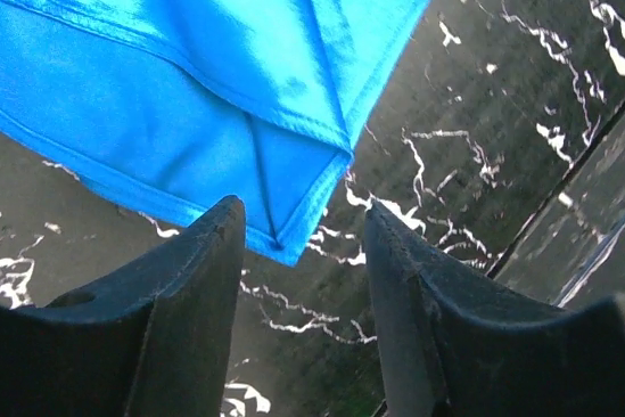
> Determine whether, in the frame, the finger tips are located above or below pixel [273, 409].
above
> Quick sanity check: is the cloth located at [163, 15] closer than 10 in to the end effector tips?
yes
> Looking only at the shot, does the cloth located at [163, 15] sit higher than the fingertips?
yes
